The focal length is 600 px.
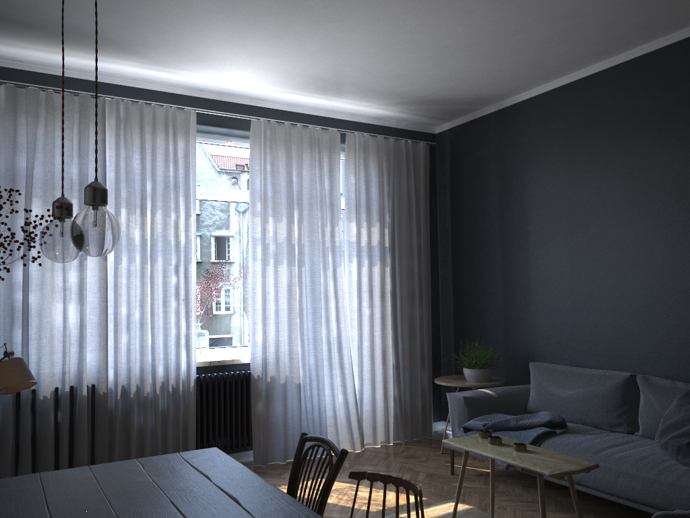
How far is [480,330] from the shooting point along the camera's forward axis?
5.45 meters

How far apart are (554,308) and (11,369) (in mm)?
3940

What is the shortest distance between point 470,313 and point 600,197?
166cm

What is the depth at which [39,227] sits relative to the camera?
405 centimetres

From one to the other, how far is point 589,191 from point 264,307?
264 cm

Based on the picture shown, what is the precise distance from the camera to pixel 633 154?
4157mm

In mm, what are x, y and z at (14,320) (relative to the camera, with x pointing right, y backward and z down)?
(-2187, -3954, 340)

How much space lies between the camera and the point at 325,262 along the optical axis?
5.06 meters

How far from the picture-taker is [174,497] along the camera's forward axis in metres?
1.82

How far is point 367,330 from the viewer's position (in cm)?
531

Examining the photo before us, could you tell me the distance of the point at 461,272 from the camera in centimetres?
568

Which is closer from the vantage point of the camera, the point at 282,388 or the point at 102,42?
the point at 102,42

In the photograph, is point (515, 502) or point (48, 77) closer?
point (515, 502)

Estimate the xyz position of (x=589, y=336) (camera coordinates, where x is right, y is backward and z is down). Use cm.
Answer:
(182, -446, 50)

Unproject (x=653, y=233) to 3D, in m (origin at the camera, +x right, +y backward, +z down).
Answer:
(2.08, -4.03, -0.24)

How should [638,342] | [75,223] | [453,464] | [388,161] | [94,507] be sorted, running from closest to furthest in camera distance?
[75,223] → [94,507] → [638,342] → [453,464] → [388,161]

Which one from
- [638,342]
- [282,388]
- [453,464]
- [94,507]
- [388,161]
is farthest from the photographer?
[388,161]

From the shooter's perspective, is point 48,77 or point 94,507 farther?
point 48,77

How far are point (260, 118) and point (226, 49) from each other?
880 millimetres

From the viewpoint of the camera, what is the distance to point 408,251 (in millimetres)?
5513

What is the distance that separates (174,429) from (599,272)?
3333 millimetres

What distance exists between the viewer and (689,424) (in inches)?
123

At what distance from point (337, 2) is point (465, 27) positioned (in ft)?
2.87
